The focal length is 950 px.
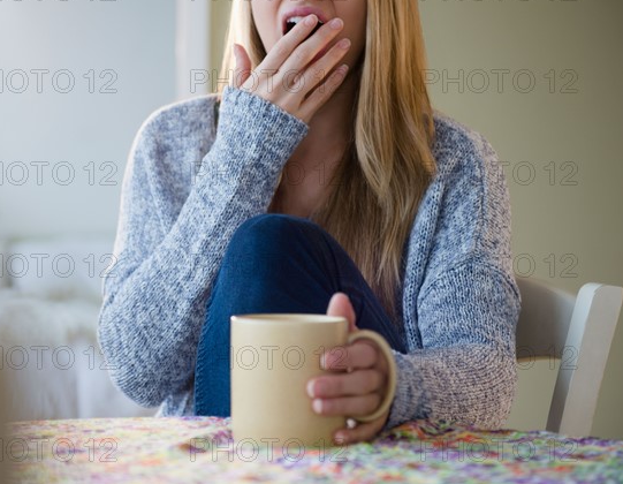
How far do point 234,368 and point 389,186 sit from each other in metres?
0.56

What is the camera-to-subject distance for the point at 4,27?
3.83 m

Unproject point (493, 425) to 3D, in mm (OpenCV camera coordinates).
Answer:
(165, 166, 858)

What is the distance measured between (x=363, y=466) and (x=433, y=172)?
63cm

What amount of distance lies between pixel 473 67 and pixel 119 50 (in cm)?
154

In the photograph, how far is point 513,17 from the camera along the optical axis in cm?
257

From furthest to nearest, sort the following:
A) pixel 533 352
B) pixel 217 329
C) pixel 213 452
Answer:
pixel 533 352
pixel 217 329
pixel 213 452

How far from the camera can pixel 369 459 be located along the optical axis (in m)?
0.55

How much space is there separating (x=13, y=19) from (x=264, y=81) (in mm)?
3032

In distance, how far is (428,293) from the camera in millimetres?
1030

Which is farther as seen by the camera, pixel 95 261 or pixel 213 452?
pixel 95 261

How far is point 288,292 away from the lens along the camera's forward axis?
760 mm

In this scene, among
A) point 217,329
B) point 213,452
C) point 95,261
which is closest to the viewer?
point 213,452

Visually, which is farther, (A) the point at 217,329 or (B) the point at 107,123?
(B) the point at 107,123

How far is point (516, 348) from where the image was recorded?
108 centimetres

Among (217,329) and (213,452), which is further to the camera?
(217,329)

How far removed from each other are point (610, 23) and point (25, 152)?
242cm

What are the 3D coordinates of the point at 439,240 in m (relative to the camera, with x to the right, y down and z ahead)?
(0.15, 0.00, 1.07)

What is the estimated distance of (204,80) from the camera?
2.45 meters

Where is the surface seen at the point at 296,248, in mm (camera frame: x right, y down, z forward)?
(-12, 5, 772)

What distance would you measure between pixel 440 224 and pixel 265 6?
0.38m

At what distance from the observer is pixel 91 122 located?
3805mm

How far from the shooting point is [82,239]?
141 inches
